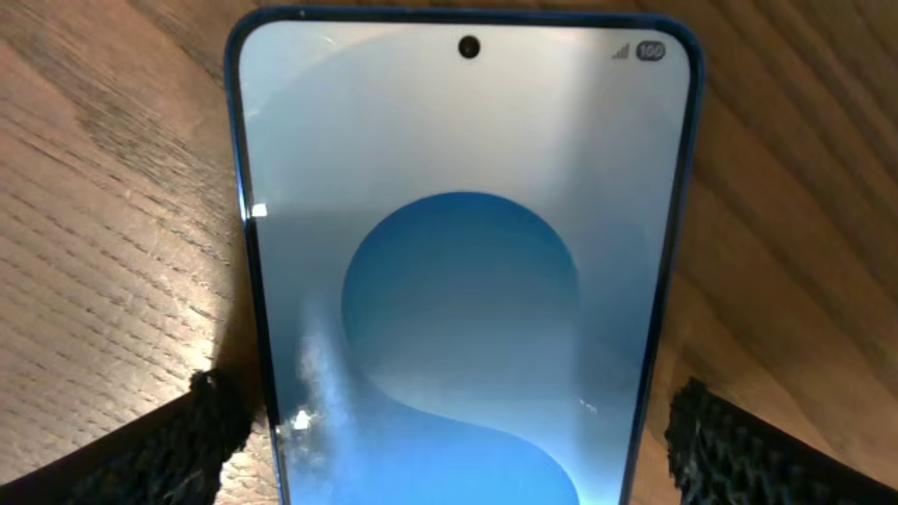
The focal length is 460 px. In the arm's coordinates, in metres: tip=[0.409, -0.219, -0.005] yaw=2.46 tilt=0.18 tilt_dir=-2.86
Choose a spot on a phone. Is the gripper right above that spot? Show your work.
Phone: at (463, 253)
Spot straight below the gripper: (447, 414)
Error right in the image ~ 0.002 m
Error up in the image ~ 0.037 m
Image right, in the arm's axes = (cos(yaw), sin(yaw)) = (cos(2.46), sin(2.46)) = (-0.777, 0.630)
Image up, in the arm's axes = (-sin(yaw), cos(yaw)) = (-0.630, -0.777)
Move = error right * image right + error up * image up = 0.002 * (-0.777, 0.630) + 0.037 * (-0.630, -0.777) = (-0.025, -0.027) m
Goal = tip + move = (0.409, -0.219) + (-0.025, -0.027) = (0.384, -0.246) m
Distance to move = sqrt((-0.025)**2 + (-0.027)**2) = 0.037 m
Lined up (within 0.02 m)? 0.037 >= 0.02, so no
